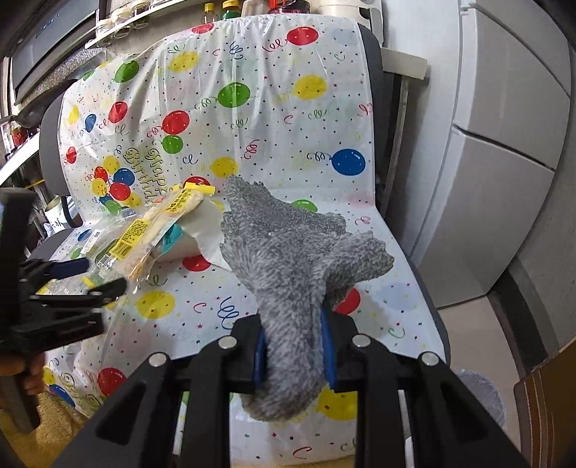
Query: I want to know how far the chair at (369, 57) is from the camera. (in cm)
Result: 26.8 cm
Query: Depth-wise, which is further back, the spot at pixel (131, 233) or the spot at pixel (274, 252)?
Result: the spot at pixel (131, 233)
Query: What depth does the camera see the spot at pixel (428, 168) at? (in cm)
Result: 43.5 cm
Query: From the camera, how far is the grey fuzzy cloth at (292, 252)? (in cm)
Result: 10.9 cm
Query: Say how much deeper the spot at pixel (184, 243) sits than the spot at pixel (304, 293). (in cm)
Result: 18.1 cm
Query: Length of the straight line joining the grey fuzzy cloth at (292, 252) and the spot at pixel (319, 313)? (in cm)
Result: 3.2 cm
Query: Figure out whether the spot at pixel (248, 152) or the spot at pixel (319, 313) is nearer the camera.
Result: the spot at pixel (319, 313)
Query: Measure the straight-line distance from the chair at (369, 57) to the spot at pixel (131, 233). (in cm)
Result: 44.3 cm
